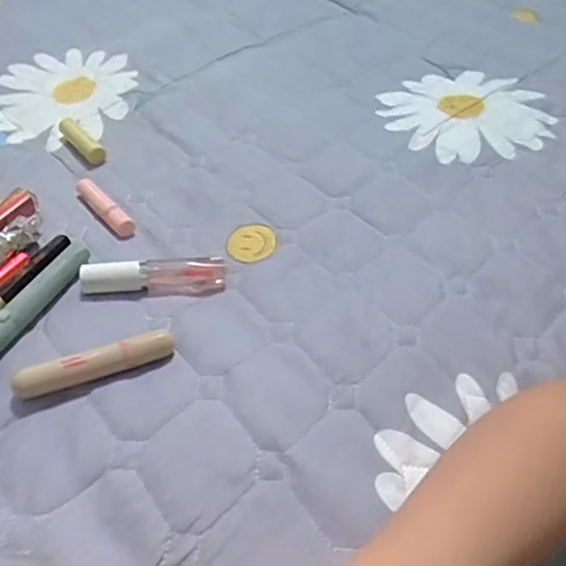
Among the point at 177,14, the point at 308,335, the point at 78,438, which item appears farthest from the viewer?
the point at 177,14

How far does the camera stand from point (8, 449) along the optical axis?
1.189 ft

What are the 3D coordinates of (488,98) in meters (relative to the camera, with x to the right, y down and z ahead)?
(0.221, -0.198, 0.645)

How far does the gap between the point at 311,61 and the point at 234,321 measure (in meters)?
0.417

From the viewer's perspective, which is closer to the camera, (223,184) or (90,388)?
(90,388)

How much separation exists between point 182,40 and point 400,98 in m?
0.317

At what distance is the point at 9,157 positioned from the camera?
579 millimetres

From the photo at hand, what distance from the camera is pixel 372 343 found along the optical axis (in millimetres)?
414

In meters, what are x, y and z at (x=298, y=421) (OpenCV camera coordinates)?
(0.009, 0.086, 0.373)

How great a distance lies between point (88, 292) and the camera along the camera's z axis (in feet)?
1.456

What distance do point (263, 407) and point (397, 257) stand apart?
0.176m

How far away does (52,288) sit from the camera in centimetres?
43.5

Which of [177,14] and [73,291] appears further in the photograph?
[177,14]

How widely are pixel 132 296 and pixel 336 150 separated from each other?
0.254 meters

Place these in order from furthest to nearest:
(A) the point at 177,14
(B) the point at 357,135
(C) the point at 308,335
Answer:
(A) the point at 177,14 > (B) the point at 357,135 > (C) the point at 308,335

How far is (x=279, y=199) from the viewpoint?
534mm

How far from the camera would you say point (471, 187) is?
540 mm

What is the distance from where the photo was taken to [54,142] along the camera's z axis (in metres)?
0.600

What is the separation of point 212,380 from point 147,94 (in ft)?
1.297

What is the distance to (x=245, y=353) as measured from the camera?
0.415 meters

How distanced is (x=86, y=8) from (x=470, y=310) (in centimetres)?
65.4

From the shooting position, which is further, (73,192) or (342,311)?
(73,192)

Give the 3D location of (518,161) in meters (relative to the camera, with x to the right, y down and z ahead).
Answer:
(0.224, -0.116, 0.570)
